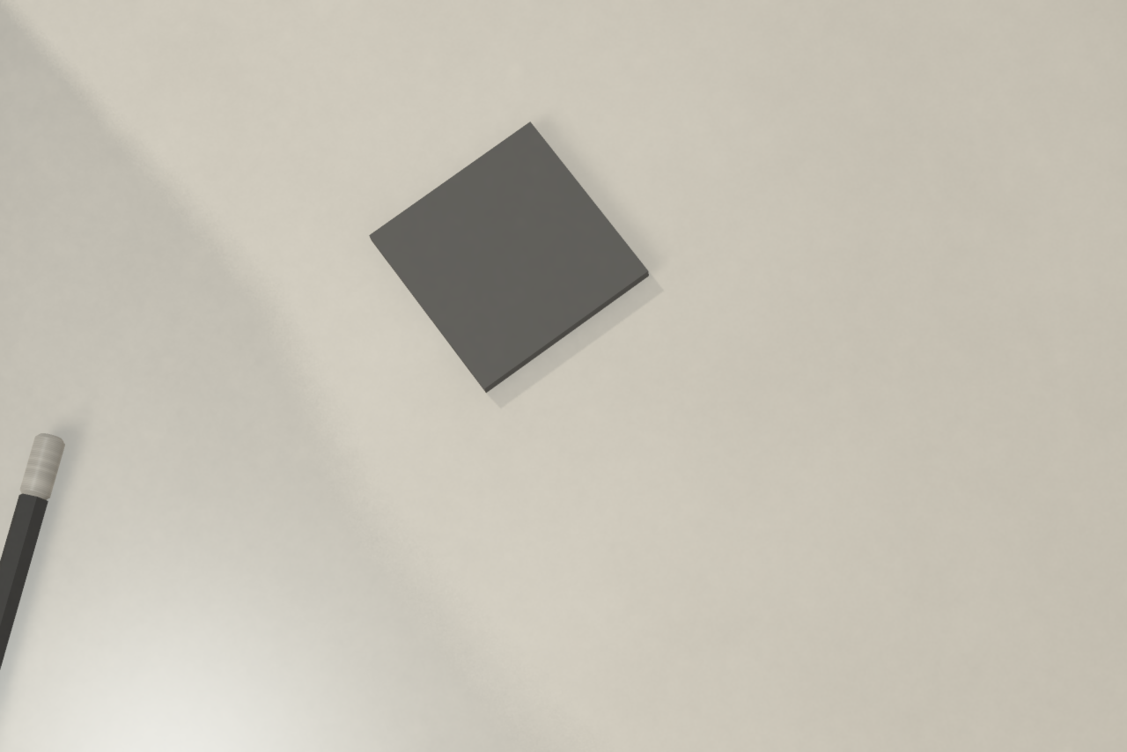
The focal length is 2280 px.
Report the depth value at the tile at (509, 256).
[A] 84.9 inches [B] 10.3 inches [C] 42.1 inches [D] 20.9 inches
D
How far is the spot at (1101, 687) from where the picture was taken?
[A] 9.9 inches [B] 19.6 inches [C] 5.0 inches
B
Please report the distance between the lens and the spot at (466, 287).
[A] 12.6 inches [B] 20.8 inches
B
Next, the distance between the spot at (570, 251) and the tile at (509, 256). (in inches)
0.6 inches.
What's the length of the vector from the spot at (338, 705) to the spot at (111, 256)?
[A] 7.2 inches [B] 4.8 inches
B
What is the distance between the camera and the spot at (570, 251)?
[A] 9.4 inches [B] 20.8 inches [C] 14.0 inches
B
